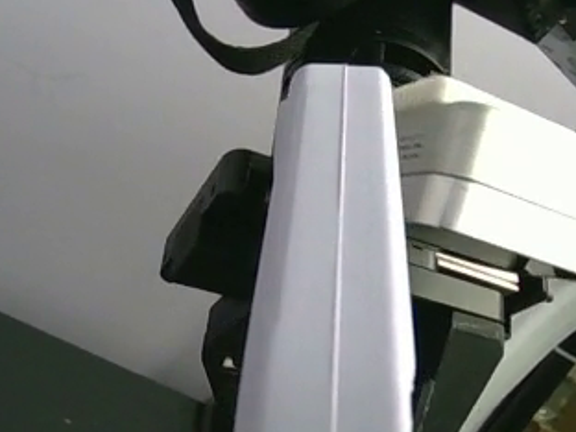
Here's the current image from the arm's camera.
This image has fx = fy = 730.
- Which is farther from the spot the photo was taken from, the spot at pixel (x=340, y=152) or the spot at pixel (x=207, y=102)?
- the spot at pixel (x=207, y=102)
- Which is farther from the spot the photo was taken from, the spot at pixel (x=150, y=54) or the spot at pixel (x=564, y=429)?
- the spot at pixel (x=564, y=429)
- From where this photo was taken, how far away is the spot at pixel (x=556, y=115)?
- approximately 69.6 centimeters
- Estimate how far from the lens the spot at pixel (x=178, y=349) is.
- approximately 75.6 centimeters
